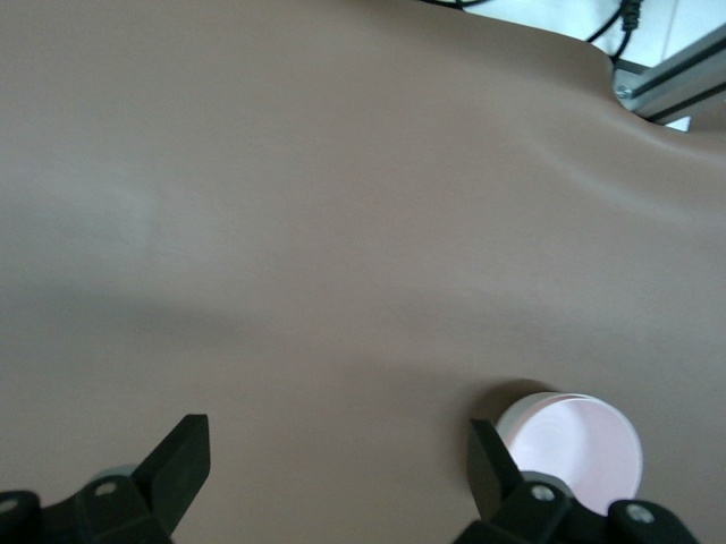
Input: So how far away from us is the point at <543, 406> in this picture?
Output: Close to 35.3cm.
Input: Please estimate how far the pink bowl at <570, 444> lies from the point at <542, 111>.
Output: Just about 30.4cm.
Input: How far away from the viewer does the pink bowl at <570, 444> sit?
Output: The pink bowl at <570, 444> sits about 39.4cm away.
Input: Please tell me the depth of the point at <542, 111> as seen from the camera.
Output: Its depth is about 39.8cm.
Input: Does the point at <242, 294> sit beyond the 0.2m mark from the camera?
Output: Yes
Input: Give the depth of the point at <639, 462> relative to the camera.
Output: It's about 36.8cm away.
